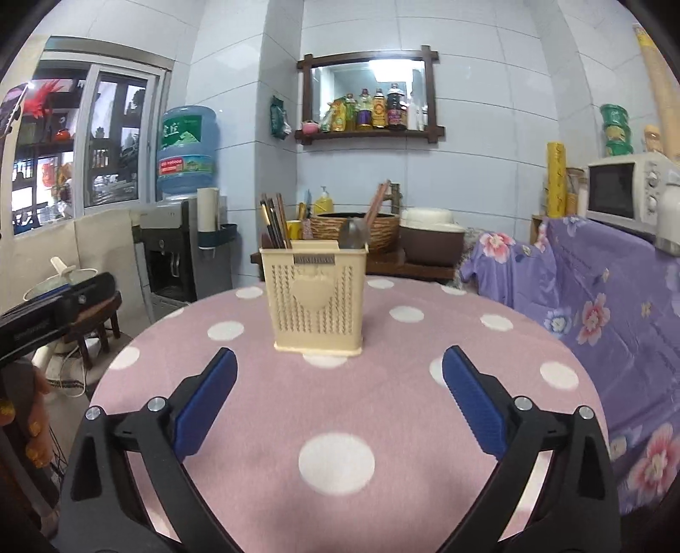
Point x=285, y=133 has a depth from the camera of 107.7 cm.
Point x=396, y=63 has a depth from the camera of 103.0 cm.
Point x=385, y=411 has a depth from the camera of 25.9 cm.
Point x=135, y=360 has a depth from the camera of 31.3 cm.
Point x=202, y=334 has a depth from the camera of 41.5 cm.
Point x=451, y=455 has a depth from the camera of 19.0 cm.
